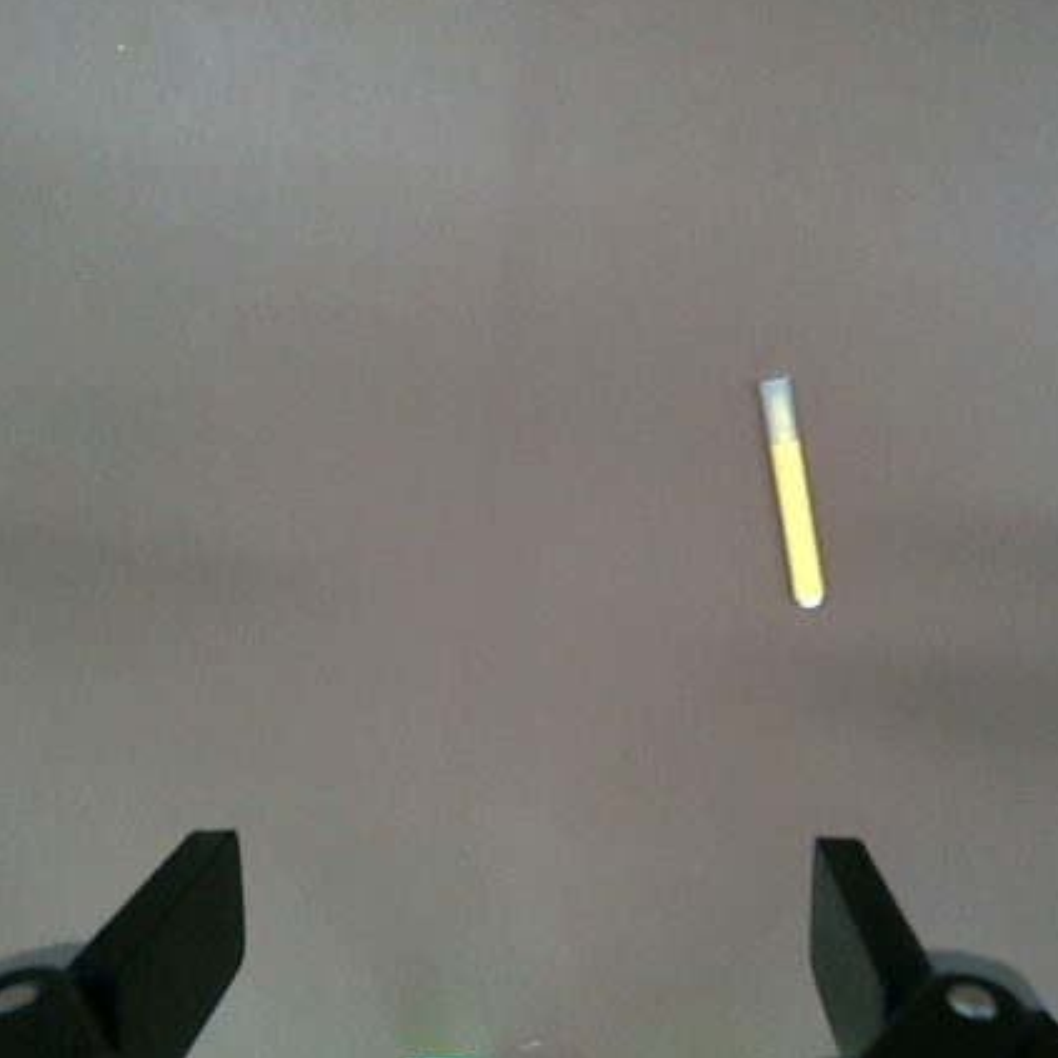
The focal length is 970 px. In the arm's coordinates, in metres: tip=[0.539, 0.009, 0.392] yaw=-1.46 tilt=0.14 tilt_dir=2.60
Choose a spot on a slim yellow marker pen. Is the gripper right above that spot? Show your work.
Slim yellow marker pen: at (791, 491)
Spot straight below the gripper: (633, 458)
Error right in the image ≈ 0.089 m
Error up in the image ≈ -0.018 m
Image right, in the arm's axes = (cos(yaw), sin(yaw)) = (cos(-1.46), sin(-1.46)) = (0.111, -0.994)
Image up, in the arm's axes = (-sin(yaw), cos(yaw)) = (0.994, 0.111)
Move = error right · image right + error up · image up = 0.089 · (0.111, -0.994) + (-0.018) · (0.994, 0.111) = (-0.008, -0.090) m
Goal = tip + move = (0.539, 0.009) + (-0.008, -0.090) = (0.531, -0.081) m
Distance to move = √((-0.008)² + (-0.090)²) = 0.090 m
Lined up (within 0.02 m)? 0.090 ≥ 0.02, so no
